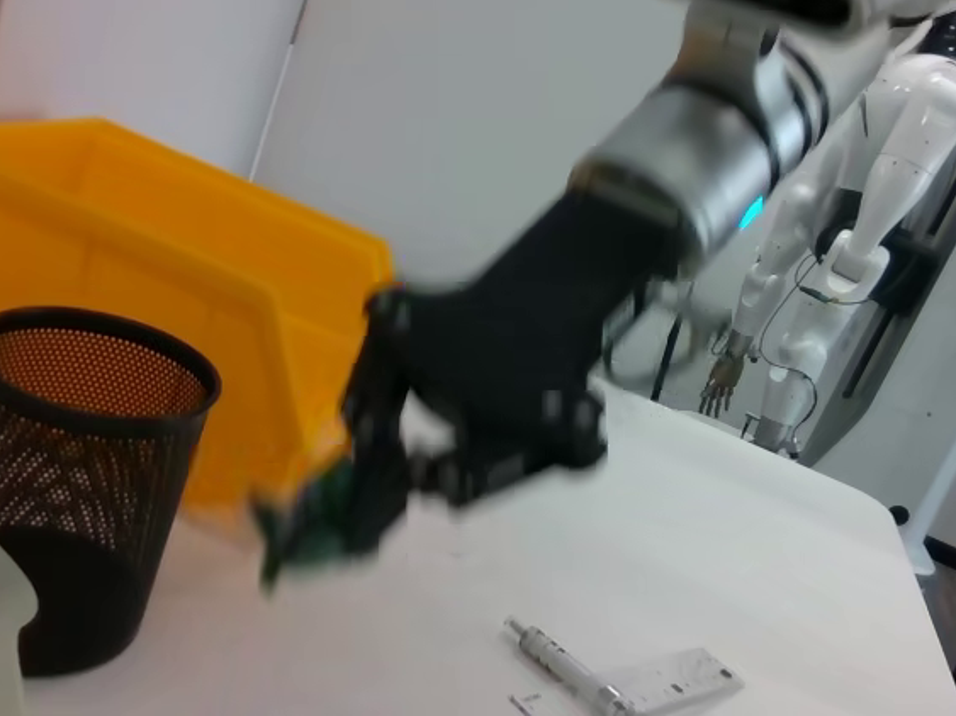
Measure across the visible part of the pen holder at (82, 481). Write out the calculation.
True size ≈ 12.8 cm
Edges: (95, 311), (95, 665)
Apparent size = 665 − 311 = 354 px
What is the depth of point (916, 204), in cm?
204.5
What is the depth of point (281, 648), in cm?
41.6
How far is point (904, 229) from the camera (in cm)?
203.7
